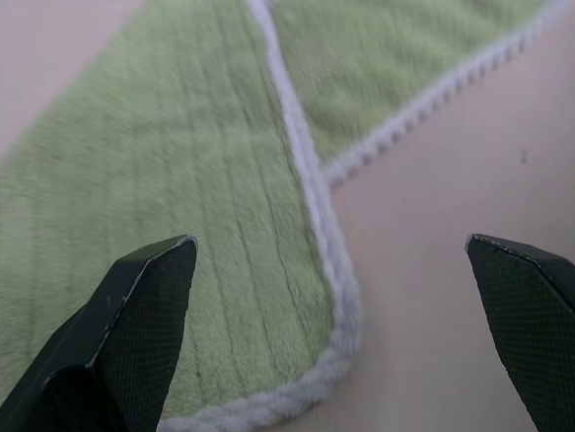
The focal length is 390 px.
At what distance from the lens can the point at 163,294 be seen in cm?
7.9

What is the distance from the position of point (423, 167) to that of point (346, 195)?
3.6 cm

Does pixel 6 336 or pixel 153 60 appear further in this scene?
pixel 153 60

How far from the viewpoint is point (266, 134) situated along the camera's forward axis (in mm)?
171

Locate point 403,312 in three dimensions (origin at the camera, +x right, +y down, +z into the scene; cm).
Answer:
(4.0, 3.3, 13.1)

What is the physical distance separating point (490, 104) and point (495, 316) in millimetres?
123

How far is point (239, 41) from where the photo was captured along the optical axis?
0.667 ft

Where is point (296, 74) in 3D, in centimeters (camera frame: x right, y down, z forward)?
(0.4, -6.9, 18.8)

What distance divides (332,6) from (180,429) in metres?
0.212

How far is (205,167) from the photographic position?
164mm

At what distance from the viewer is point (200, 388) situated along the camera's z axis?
124 millimetres

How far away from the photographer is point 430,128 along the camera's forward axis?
6.68 inches

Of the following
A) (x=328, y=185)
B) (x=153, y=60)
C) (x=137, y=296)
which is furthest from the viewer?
(x=153, y=60)

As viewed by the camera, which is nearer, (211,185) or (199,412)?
(199,412)

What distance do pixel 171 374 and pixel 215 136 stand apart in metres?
0.114

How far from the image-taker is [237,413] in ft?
0.396

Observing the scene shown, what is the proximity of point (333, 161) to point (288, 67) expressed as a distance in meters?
0.061

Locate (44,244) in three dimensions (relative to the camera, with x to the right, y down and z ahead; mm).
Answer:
(-96, 11, 154)

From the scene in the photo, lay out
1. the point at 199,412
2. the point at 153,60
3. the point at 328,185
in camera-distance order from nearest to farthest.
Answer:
the point at 199,412 < the point at 328,185 < the point at 153,60

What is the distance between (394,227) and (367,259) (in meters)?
0.017

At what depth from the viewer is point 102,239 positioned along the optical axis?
15.3cm

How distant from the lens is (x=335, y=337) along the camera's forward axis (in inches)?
5.07

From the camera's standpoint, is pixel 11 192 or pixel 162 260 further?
pixel 11 192
